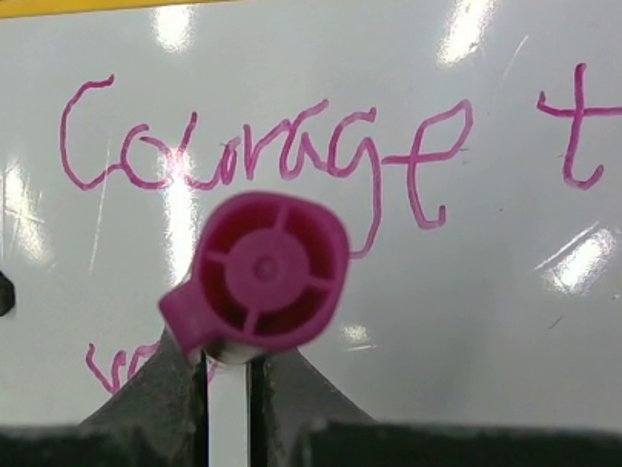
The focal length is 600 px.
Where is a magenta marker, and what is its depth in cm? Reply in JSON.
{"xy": [261, 292], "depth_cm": 6.6}
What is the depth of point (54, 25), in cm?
19.9
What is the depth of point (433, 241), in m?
0.178
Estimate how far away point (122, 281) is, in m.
0.212
